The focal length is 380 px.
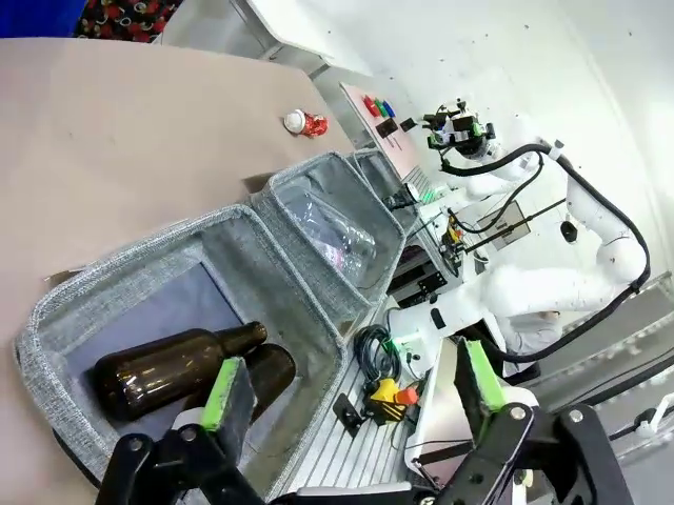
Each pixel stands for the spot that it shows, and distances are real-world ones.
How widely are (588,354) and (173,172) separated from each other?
4.06m

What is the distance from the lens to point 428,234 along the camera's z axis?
6.991 ft

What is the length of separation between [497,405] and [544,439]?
0.02 meters

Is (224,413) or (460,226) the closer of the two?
(224,413)

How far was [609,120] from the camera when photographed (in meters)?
2.81

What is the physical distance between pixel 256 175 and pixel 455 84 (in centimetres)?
329.4

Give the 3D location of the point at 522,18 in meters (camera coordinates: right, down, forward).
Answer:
(1.710, -2.211, 2.729)

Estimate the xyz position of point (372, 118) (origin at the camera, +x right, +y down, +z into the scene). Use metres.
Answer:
(0.201, -0.801, 2.080)

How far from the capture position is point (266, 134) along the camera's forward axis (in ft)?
2.31

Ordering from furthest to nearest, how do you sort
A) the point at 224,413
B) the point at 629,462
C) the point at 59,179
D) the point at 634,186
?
the point at 634,186 → the point at 629,462 → the point at 59,179 → the point at 224,413

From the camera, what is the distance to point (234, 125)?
0.62 meters

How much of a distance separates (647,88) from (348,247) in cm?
371.7

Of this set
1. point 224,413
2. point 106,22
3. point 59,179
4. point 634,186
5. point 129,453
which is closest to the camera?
point 129,453

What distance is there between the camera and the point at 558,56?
276.3 cm

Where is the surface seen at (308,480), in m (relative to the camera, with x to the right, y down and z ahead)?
(-0.050, 0.378, 0.574)

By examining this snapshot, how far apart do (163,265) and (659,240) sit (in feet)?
14.71

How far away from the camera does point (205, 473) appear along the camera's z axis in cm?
8.5

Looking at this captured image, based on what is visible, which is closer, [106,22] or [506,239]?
[106,22]

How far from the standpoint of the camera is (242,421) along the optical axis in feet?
0.41

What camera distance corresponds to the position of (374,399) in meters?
0.79

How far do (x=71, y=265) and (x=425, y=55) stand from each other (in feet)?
12.08

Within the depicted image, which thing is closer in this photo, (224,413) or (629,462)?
(224,413)

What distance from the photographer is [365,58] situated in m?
3.41
